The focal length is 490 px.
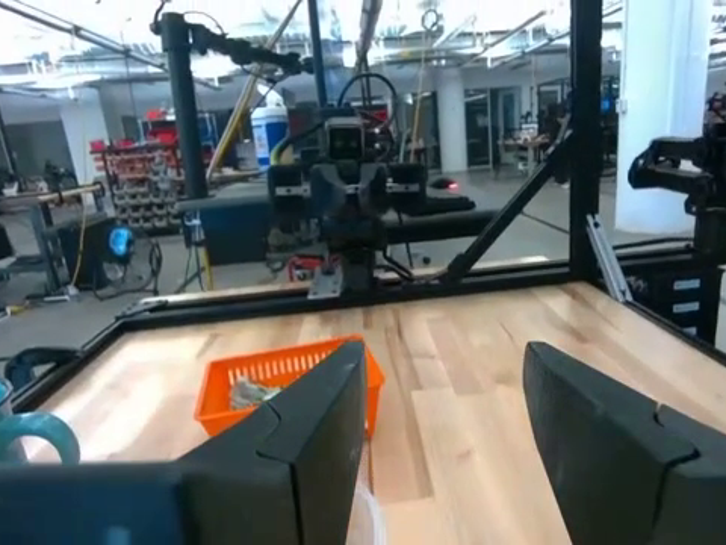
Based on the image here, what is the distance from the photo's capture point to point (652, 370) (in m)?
0.465

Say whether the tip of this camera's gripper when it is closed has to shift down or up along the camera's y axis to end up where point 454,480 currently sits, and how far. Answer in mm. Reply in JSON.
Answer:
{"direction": "down", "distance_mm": 137}

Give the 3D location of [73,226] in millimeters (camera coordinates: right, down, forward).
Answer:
(-2022, -323, 3591)

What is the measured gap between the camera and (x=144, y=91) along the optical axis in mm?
4220

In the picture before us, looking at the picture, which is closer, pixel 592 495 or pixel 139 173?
pixel 592 495

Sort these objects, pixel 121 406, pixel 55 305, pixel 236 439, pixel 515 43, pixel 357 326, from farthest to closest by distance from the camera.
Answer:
pixel 515 43 > pixel 55 305 > pixel 357 326 > pixel 121 406 > pixel 236 439

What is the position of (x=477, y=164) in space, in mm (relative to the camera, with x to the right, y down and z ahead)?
(923, -867, 3881)

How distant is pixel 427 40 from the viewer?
3790mm

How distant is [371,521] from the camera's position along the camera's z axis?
0.284 metres

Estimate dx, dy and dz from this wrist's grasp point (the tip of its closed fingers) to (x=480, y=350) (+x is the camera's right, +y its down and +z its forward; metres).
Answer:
(0.117, 0.070, 0.446)

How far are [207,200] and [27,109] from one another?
12.773 feet

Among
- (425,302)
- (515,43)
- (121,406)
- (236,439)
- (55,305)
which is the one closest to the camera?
(236,439)

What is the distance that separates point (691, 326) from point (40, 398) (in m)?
0.966

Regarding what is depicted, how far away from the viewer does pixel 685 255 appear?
79.3 cm

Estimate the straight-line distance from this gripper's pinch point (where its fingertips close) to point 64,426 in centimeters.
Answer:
37.4

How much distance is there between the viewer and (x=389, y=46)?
3885mm

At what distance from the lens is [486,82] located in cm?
384.8

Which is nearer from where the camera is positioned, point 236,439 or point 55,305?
point 236,439

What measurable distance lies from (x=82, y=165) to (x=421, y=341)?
445.9cm

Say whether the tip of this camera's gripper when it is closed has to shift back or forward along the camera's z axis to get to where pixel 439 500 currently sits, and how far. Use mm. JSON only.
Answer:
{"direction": "forward", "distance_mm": 235}

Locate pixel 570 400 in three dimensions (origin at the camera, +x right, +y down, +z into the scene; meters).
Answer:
(0.035, 0.021, 0.079)

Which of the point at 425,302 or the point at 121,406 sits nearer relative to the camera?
the point at 121,406

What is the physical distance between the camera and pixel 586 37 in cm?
66.8

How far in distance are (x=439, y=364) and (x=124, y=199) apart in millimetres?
4003

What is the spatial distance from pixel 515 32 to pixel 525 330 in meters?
3.829

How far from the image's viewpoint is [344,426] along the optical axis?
0.082m

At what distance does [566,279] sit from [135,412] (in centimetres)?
62.9
